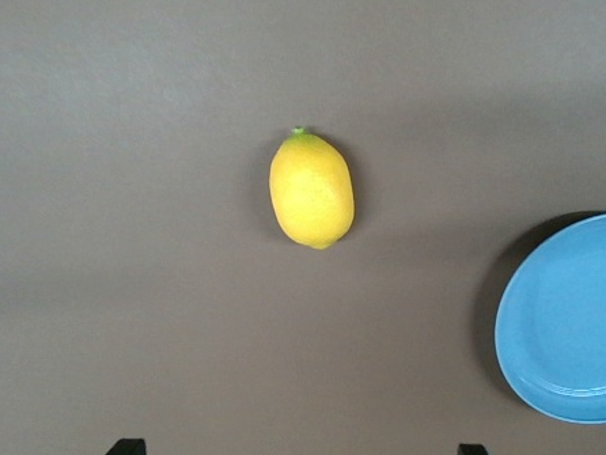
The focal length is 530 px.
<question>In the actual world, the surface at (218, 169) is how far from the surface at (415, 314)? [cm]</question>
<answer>~21.2 cm</answer>
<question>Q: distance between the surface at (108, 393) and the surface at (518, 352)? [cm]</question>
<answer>~38.3 cm</answer>
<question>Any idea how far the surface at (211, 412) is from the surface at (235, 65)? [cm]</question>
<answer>~31.3 cm</answer>
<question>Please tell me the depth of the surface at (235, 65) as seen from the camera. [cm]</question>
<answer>~42.3 cm</answer>
